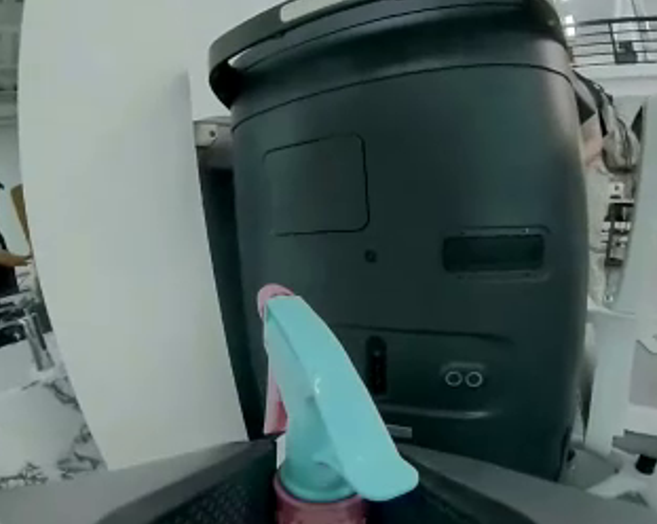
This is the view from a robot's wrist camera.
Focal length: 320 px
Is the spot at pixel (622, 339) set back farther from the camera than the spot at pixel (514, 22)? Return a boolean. true
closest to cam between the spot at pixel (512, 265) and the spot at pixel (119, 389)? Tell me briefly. It looks like the spot at pixel (512, 265) is nearer.
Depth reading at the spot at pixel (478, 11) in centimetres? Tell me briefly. The camera is 30.2 cm from the spot at pixel (478, 11).
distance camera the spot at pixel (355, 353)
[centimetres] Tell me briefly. It's about 43.0 cm away.
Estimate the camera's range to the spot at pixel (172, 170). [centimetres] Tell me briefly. It's roughly 43.1 cm from the lens.
